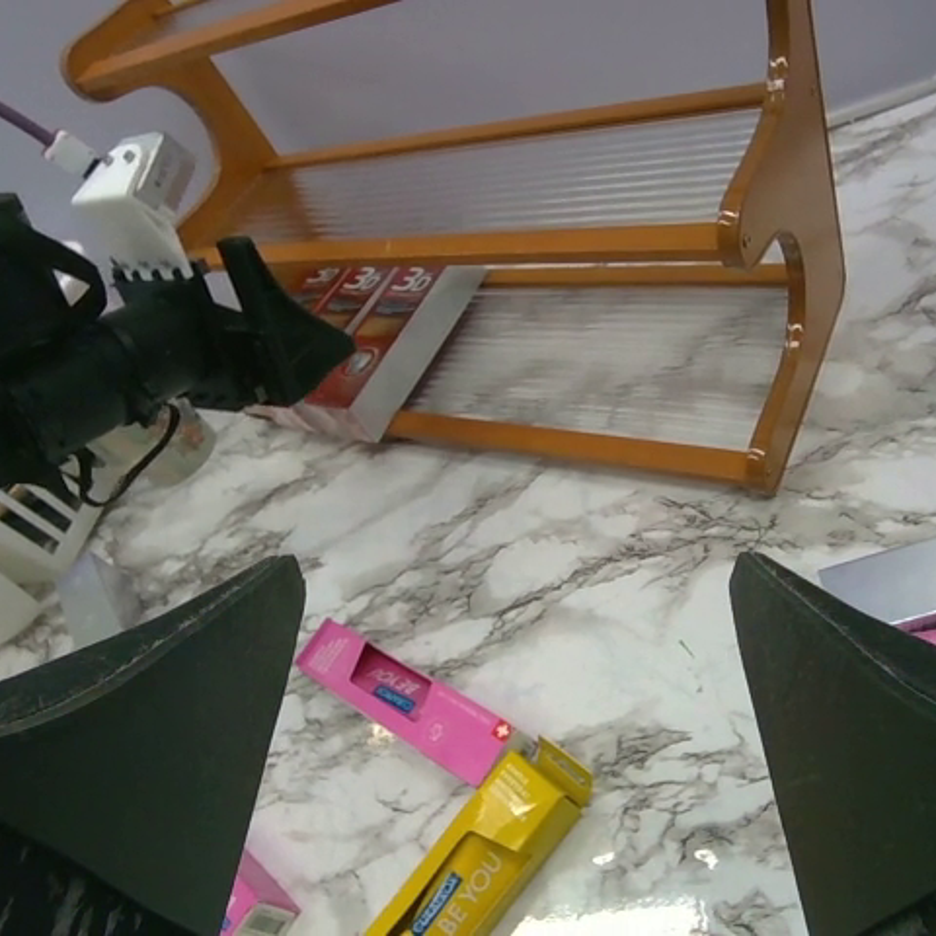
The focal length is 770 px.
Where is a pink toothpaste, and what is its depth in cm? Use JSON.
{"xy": [463, 736], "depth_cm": 40.5}
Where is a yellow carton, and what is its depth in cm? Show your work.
Position in the image: (527, 804)
Endpoints: (448, 829), (521, 887)
Apparent size = √((521 − 448)² + (887 − 829)²) = 93 px
True size ≈ 4.5 cm
Depth = focal length × true size / apparent size = 770 × 4.5 / 93 = 37.3 cm
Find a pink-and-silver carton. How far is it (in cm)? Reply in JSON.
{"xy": [254, 907], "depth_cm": 39.0}
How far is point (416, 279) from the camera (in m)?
0.64
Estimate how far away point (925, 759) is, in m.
0.07
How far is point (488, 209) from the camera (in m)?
0.49
